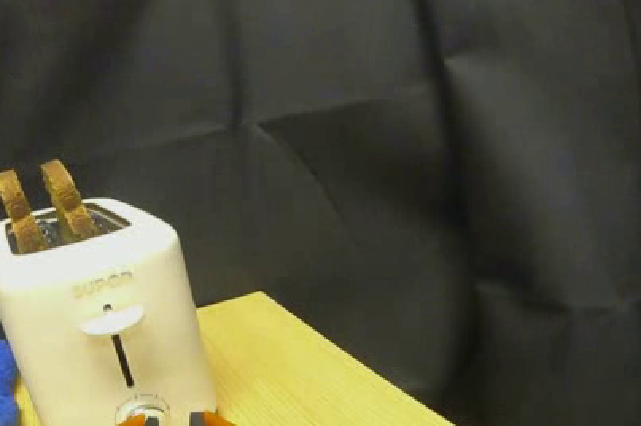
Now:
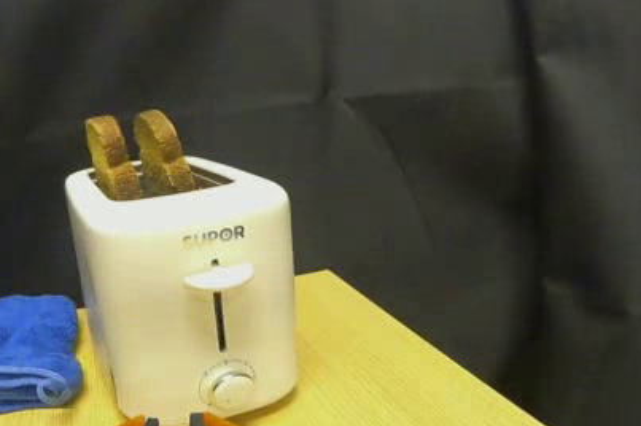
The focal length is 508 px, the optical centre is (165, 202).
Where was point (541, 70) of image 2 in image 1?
[451, 73]
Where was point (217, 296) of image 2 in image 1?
[115, 339]
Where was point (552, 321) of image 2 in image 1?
[491, 322]
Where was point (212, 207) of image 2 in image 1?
[104, 253]
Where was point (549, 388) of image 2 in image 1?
[499, 388]
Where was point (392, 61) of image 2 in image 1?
[300, 79]
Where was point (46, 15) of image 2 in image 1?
out of view
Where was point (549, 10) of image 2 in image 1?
[454, 11]
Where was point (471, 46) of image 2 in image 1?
[378, 57]
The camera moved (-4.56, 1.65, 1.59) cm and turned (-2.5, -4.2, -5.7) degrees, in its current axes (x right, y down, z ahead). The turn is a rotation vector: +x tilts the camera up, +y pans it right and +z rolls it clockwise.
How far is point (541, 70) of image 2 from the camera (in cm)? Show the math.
Match in image 1: (451, 73)
Lens distortion: too large to triangulate
Estimated depth ≈ 38.4 cm
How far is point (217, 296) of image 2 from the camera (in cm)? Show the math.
Match in image 1: (115, 339)
Lens distortion: too large to triangulate
Estimated depth ≈ 28.4 cm
